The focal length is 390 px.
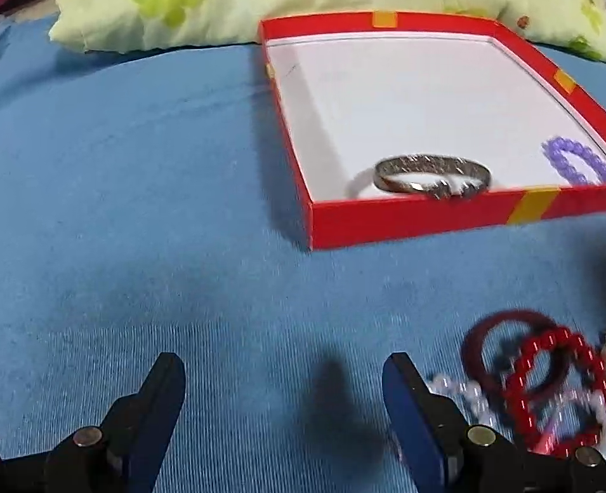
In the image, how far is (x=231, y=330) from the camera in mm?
168

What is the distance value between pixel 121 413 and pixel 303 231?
138 millimetres

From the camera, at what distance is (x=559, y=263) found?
0.18 metres

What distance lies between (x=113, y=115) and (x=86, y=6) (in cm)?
14.8

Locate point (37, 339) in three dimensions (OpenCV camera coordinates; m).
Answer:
(-0.137, 0.047, 0.163)

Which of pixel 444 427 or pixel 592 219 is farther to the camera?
pixel 592 219

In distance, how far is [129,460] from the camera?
6.4 centimetres

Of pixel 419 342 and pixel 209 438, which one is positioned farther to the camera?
pixel 419 342

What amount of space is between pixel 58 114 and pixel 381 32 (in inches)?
13.06

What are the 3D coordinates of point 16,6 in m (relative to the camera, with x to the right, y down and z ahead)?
(-0.510, -0.449, 0.463)

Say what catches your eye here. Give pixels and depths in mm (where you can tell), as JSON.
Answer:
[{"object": "silver bangle", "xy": [434, 176]}, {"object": "red bead bracelet", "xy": [513, 390]}, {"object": "dark red bangle", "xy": [475, 338]}, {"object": "purple bead bracelet", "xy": [576, 160]}, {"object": "red box", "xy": [408, 218], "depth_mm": 182}, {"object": "clear bead bracelet", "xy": [455, 390]}]

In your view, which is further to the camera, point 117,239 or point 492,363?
point 117,239

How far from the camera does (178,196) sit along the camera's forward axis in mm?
221

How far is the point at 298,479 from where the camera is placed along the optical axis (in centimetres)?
13.0

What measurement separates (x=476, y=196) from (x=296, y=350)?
0.11 metres

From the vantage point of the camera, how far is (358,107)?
26.8 cm

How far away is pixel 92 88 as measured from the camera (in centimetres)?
33.1

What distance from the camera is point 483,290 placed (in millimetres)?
176
